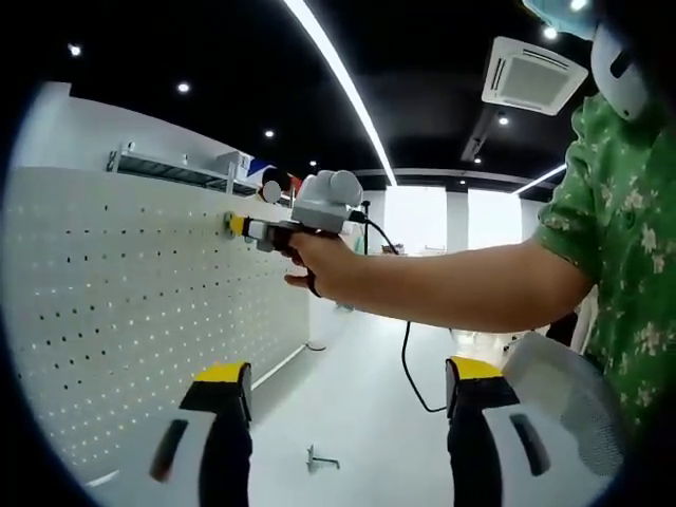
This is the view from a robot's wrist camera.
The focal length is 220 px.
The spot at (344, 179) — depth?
24.3 centimetres

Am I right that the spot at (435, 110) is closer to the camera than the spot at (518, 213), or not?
yes

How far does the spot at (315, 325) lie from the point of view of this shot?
76.2 centimetres

